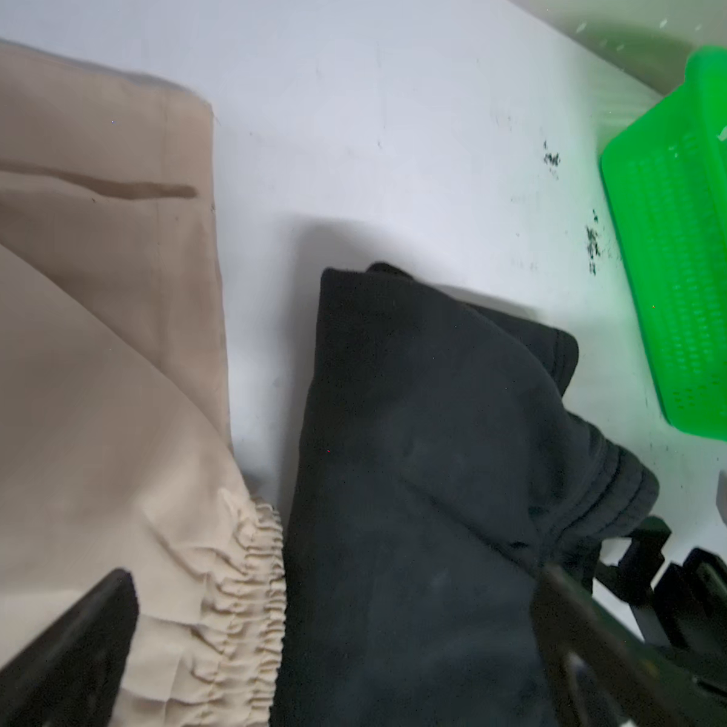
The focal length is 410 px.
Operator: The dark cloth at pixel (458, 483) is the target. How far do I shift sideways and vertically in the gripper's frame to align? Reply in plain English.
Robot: To center the dark cloth at pixel (458, 483) on the tool axis, the gripper moves 0.062 metres right and 0.051 metres down.
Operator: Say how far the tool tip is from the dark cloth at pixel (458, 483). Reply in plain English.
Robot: From the end effector fingertips to the dark cloth it is 0.118 metres.
